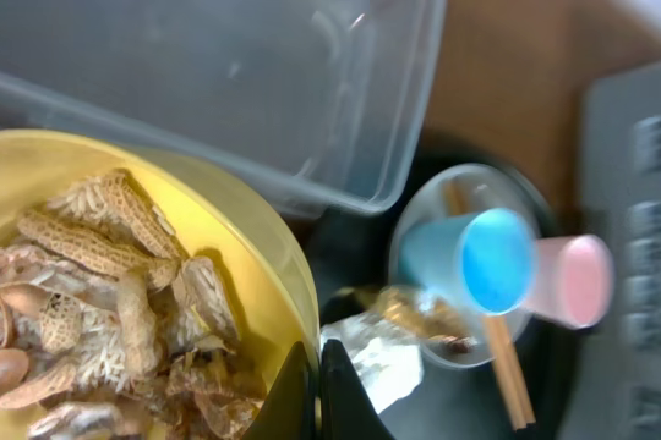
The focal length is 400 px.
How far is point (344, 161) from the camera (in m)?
0.33
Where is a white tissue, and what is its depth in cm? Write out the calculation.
Location: (382, 347)
Endpoints: (349, 318), (410, 392)
Size in the image = √((410 − 349)² + (392 − 318)²) = 96 px
Actual size ≈ 7.7 cm
Depth = focal length × actual size / size in the image = 400 × 7.7 / 96 = 32.1 cm
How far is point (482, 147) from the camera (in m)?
0.42
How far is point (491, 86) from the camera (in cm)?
42.7
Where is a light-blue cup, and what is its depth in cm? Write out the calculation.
Location: (471, 267)
Endpoints: (397, 265), (533, 260)
Size in the image = √((533 − 397)² + (265 − 260)²) = 136 px
Actual size ≈ 10.5 cm
Depth = focal length × actual size / size in the image = 400 × 10.5 / 136 = 30.9 cm
